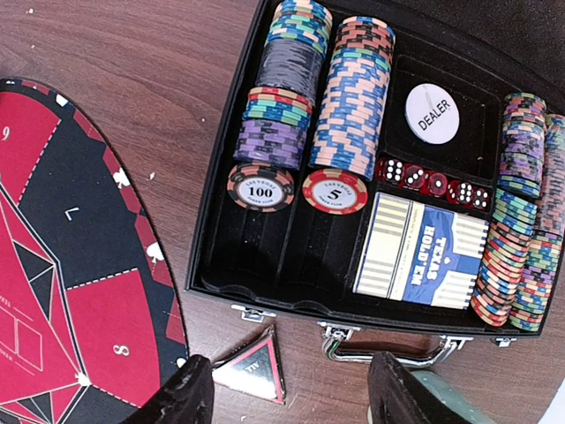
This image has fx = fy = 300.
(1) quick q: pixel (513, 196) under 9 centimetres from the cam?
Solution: No
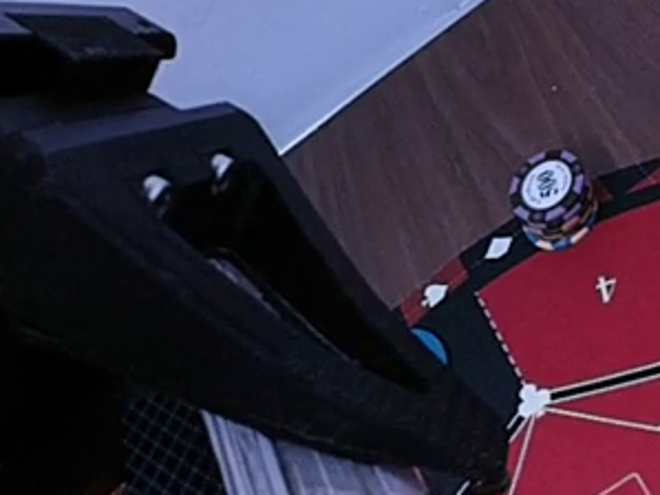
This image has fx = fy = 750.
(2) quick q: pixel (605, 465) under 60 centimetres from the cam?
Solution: Yes
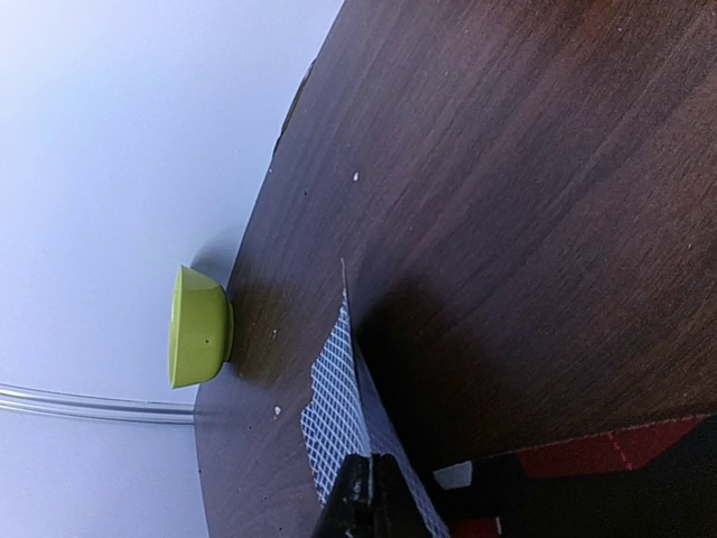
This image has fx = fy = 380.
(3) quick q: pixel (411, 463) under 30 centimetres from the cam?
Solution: Yes
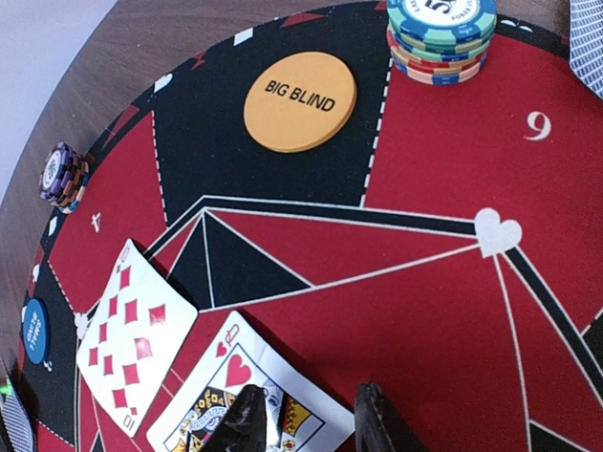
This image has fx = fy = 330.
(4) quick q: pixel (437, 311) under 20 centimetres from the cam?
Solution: Yes
